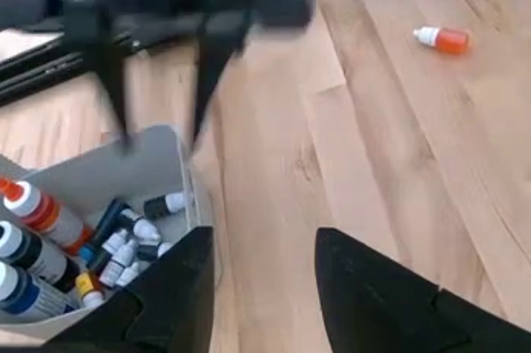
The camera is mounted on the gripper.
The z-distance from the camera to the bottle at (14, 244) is 15.8 inches.
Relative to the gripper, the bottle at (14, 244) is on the left.
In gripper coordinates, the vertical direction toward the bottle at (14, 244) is down.
